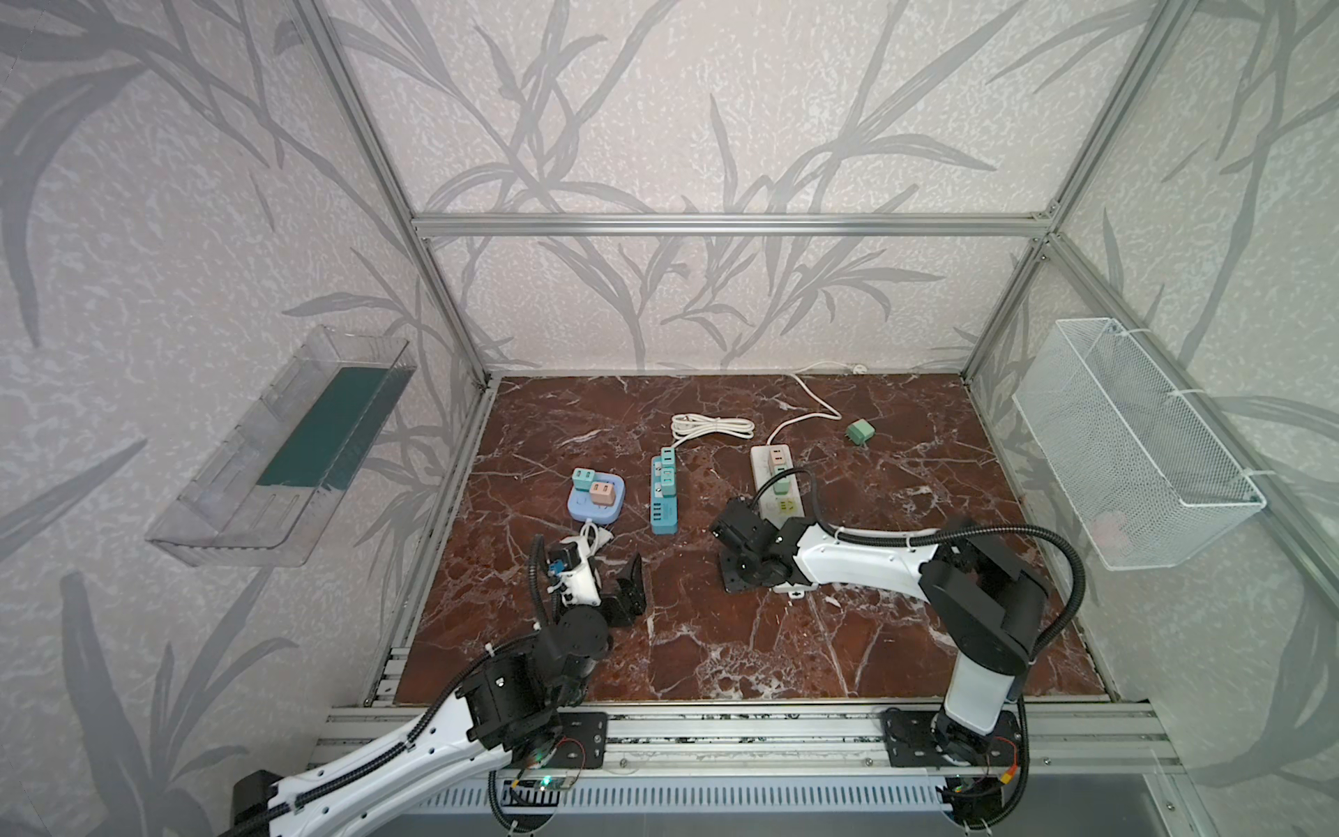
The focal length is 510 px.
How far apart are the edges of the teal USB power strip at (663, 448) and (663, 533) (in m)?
0.164
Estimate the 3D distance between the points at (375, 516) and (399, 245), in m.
0.502
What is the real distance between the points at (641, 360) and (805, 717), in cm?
83.7
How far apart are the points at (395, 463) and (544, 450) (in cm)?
27.7
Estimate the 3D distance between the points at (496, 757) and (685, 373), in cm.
85.3
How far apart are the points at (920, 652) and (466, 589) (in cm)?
78.4
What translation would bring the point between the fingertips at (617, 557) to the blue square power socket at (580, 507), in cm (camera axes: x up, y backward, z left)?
4.2, -20.4, 10.6
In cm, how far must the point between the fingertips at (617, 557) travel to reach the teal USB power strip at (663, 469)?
23.9
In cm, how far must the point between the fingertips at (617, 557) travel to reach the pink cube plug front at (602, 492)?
18.9
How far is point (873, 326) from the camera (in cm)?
120.5
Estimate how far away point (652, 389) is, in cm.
123.1
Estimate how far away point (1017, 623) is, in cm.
47.6
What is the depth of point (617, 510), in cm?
99.4
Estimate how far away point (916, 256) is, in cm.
105.9
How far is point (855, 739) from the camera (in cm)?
77.0
